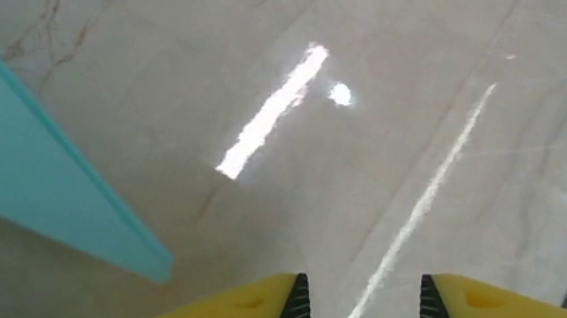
- fingertip aim correction toward the thin turquoise paper sheet seen at (10,163) (mm): left: 50, up: 32
